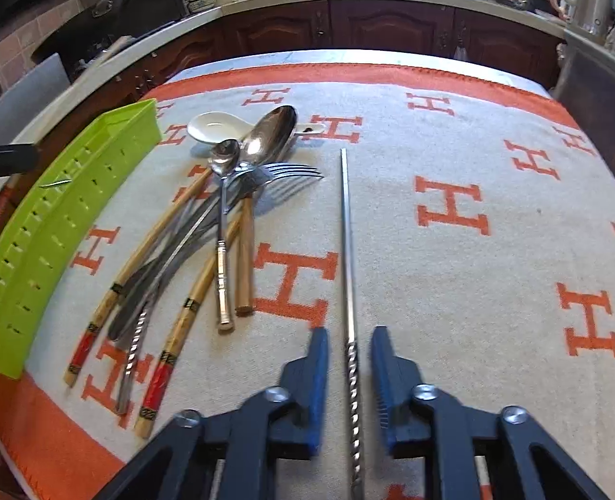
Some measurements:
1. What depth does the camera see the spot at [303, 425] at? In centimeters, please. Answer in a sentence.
The distance from the camera to the spot at [303, 425] is 7 centimeters.
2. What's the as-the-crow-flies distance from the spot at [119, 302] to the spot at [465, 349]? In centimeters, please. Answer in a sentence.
Going straight from the spot at [119, 302] to the spot at [465, 349] covers 20 centimeters.
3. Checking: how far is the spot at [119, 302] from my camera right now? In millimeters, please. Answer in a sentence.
From the viewpoint of this photo, the spot at [119, 302] is 158 millimeters away.
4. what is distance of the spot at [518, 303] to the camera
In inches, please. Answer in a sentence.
Looking through the camera, the spot at [518, 303] is about 5 inches away.
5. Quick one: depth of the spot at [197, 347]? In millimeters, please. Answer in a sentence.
The camera sees the spot at [197, 347] at a depth of 136 millimeters.
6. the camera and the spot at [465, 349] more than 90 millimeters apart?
Yes.
